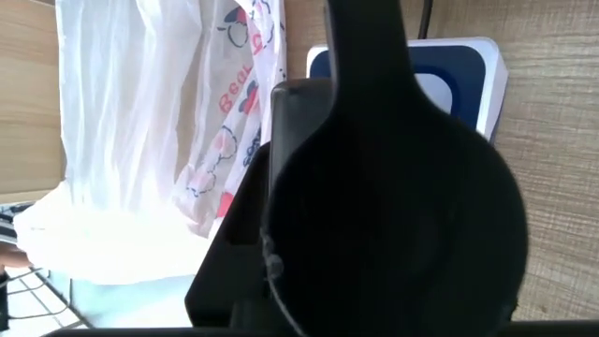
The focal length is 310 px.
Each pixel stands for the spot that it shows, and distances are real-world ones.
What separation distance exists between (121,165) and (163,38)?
0.432 ft

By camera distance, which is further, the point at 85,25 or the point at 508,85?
the point at 85,25

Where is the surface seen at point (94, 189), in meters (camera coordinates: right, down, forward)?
(-0.201, 0.024, 0.297)

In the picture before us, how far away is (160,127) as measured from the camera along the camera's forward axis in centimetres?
30.4

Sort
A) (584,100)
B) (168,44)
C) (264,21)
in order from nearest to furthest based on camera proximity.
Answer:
(584,100) → (264,21) → (168,44)

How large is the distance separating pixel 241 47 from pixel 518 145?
225 mm

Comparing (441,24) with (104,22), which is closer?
(441,24)

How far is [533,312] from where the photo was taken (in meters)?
0.158

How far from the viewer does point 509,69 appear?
0.537 feet

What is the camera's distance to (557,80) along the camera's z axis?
15.3 cm

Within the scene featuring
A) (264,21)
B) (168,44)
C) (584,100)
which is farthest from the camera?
(168,44)

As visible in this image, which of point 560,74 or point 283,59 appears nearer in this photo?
point 560,74

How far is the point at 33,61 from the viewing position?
1.629 feet

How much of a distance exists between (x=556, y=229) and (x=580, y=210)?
0.014 metres

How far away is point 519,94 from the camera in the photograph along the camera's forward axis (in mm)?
161

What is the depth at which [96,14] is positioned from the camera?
0.271 meters

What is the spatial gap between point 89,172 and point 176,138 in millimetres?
87

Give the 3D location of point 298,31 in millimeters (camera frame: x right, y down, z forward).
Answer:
(-1, -102, 234)

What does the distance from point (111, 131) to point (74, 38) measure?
0.086 metres

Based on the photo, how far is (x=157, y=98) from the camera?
304mm

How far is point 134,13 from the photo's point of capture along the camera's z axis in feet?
0.924

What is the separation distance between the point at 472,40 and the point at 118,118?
30.2 centimetres

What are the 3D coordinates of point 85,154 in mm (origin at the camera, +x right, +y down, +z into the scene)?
(-203, -9, 288)
